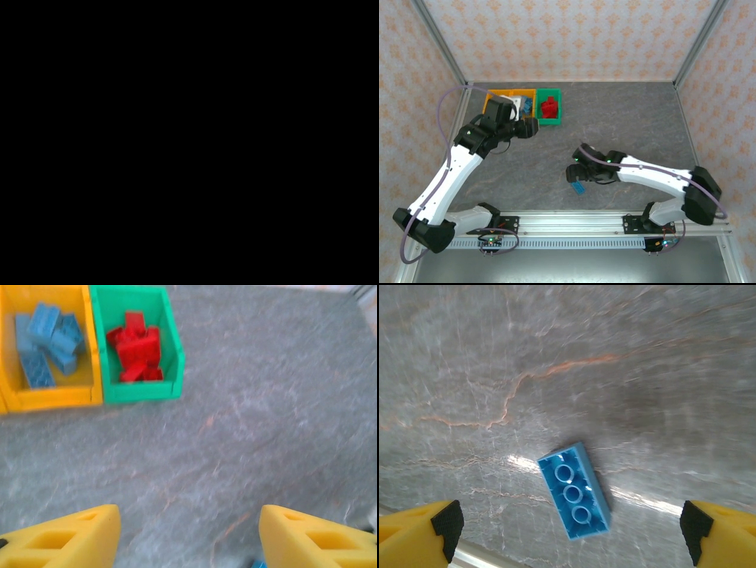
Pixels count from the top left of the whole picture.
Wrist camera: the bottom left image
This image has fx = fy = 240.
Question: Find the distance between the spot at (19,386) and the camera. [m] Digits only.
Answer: 0.33

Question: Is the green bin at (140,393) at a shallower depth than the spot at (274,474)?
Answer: yes

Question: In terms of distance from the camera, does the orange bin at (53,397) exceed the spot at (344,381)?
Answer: no

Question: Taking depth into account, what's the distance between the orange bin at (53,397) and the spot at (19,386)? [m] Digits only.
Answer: 0.06

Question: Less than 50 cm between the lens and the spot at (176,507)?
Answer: yes

